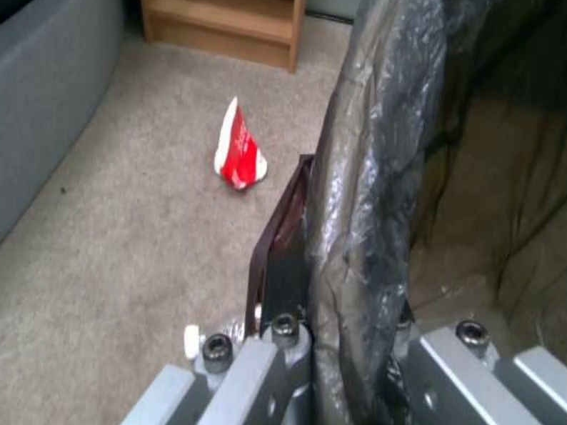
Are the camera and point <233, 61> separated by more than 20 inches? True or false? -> True.
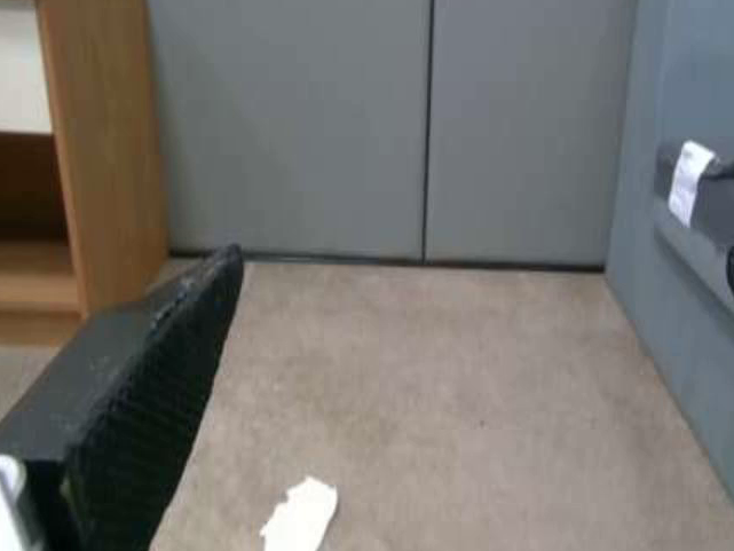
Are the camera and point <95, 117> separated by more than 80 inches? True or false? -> False.
